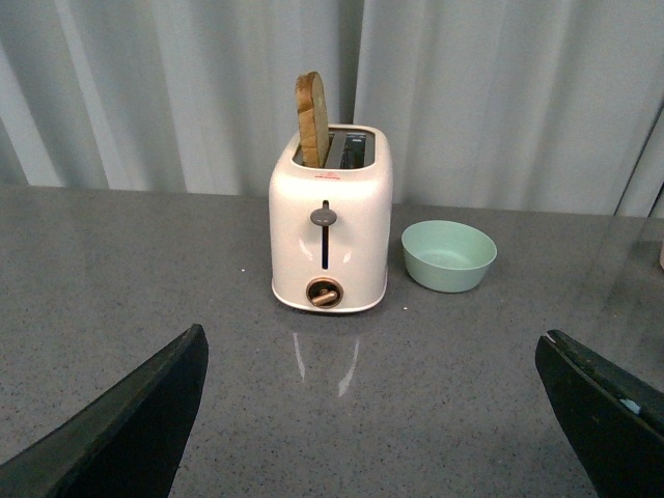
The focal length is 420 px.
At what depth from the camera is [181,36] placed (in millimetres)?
598

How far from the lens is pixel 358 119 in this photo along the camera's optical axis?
25.00 inches

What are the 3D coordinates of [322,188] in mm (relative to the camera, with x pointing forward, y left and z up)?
(388, 9, 62)

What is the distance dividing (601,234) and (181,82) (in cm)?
70.7

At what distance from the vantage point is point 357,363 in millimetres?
413

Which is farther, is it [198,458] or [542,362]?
[198,458]

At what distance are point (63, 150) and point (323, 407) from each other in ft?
2.242

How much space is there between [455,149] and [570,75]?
18.8 centimetres

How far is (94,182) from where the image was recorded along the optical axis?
2.533ft

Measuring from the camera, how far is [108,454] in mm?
64

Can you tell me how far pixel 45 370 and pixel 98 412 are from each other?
41.6cm

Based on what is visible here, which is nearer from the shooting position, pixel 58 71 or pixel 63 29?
pixel 63 29

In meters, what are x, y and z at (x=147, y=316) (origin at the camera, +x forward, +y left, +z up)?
(0.467, 0.208, -0.070)

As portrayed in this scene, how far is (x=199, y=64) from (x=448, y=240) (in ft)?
1.479

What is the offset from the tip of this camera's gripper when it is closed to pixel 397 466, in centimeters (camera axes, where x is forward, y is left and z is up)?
(21.9, -4.3, -14.4)

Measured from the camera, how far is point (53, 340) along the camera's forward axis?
43.3 cm

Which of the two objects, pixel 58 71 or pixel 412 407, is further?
pixel 58 71

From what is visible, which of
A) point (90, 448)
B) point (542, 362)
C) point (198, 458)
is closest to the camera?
point (90, 448)

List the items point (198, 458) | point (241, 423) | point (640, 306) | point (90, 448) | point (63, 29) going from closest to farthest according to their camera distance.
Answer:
point (90, 448), point (198, 458), point (241, 423), point (640, 306), point (63, 29)

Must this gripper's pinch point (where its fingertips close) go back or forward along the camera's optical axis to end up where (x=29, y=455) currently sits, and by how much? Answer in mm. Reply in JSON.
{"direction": "back", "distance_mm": 41}

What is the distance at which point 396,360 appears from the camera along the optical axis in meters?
0.416

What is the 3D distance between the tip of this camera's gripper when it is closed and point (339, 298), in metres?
0.334

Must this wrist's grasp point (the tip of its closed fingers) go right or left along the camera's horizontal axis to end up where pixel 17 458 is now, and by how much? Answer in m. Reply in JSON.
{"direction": "left", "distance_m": 0.055}

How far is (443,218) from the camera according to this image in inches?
27.58

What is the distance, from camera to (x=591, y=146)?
651 millimetres

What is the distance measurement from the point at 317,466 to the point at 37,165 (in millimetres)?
747

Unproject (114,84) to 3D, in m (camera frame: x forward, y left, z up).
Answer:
(0.655, 0.346, 0.272)
